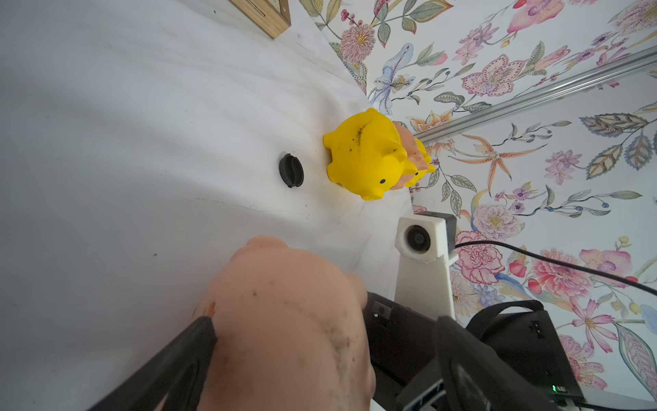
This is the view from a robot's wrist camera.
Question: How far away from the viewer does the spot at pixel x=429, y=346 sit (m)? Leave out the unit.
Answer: 0.151

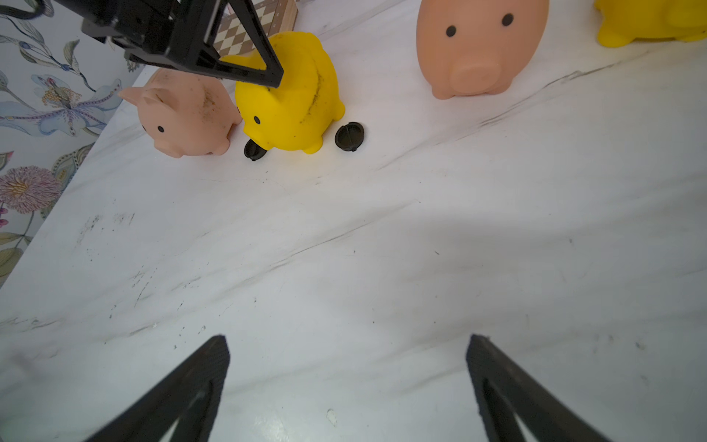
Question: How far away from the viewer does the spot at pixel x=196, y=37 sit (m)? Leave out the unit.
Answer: 0.141

